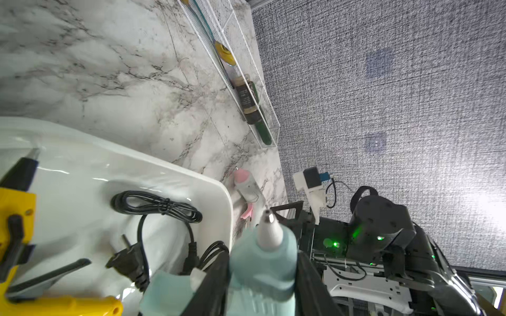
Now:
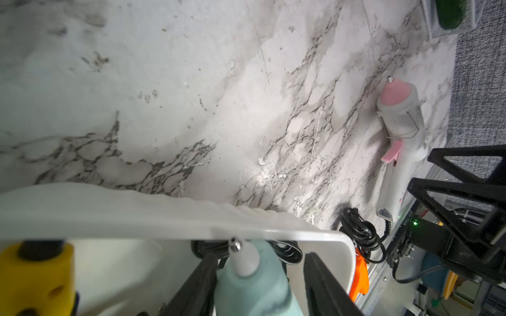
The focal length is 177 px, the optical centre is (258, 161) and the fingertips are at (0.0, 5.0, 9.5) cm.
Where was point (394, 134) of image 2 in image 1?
[248, 200]
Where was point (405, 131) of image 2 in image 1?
[252, 197]
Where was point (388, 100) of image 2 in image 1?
[239, 180]
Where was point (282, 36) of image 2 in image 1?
[165, 143]
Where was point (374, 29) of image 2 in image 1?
[225, 142]
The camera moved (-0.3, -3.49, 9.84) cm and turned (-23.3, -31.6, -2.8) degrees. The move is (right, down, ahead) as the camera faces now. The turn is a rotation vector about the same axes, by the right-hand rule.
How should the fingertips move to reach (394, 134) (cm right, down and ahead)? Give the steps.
Match in image 1: (248, 200)
Lens distortion: small
Corrected for the turn = (248, 200) rotated by (23.3, 31.6, 2.8) degrees = (355, 127)
Shift in x = 355 - 394 = -39 px
Pixels from centre = 355 - 258 = 97 px
Depth = (focal length * move right - pixels from centre * move ahead) / shift = (177 * (-0.3) - 97 * 9.84) / (-39) = (-53.1 - 954.48) / (-39) = -1007.58 / (-39) = 25.8 cm
Right of the camera ~ 19.8 cm
Down from the camera ~ -3.7 cm
Offset = (right, down, depth) - fingertips = (19.8, -3.7, 25.8) - (0.0, 5.0, 9.5) = (19.8, -8.7, 16.3) cm
If I closed now, would that point be between the fingertips? no
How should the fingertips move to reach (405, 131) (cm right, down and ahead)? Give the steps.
Match in image 1: (252, 197)
Lens distortion: small
Corrected for the turn = (252, 197) rotated by (23.3, 31.6, 2.8) degrees = (360, 124)
Shift in x = 360 - 405 = -45 px
Pixels from centre = 360 - 258 = 102 px
Depth = (focal length * move right - pixels from centre * move ahead) / shift = (177 * (-0.3) - 102 * 9.84) / (-45) = (-53.1 - 1003.68) / (-45) = -1056.78 / (-45) = 23.5 cm
Right of the camera ~ 19.5 cm
Down from the camera ~ -3.8 cm
Offset = (right, down, depth) - fingertips = (19.5, -3.8, 23.5) - (0.0, 5.0, 9.5) = (19.5, -8.8, 14.0) cm
If I closed now, would that point be between the fingertips? no
